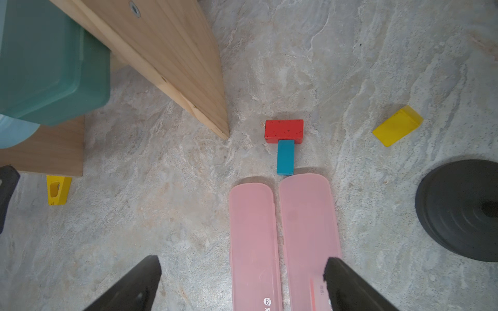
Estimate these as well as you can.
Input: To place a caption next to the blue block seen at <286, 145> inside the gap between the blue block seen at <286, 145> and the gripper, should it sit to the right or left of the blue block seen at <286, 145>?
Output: left
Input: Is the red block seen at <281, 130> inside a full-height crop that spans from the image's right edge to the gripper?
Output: yes
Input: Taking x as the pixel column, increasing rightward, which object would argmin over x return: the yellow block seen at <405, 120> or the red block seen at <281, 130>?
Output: the red block
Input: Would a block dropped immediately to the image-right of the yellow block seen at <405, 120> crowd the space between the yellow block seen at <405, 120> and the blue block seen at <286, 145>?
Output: no
